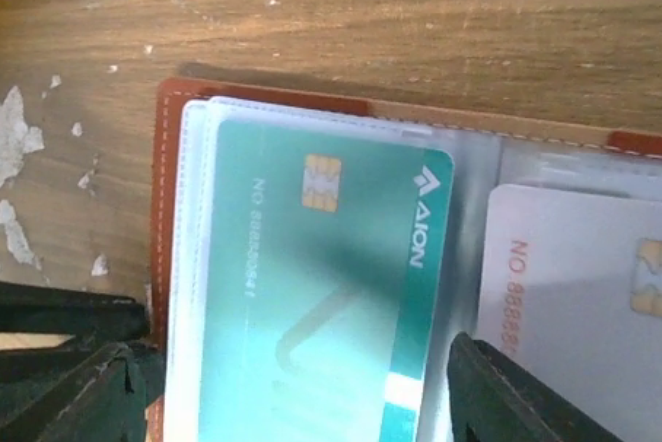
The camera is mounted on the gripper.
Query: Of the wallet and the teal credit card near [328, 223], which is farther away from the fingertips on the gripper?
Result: the wallet
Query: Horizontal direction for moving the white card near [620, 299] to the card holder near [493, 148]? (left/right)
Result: left
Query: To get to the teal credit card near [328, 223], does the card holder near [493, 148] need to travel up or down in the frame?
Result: down
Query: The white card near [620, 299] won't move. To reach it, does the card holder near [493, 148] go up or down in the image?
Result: down
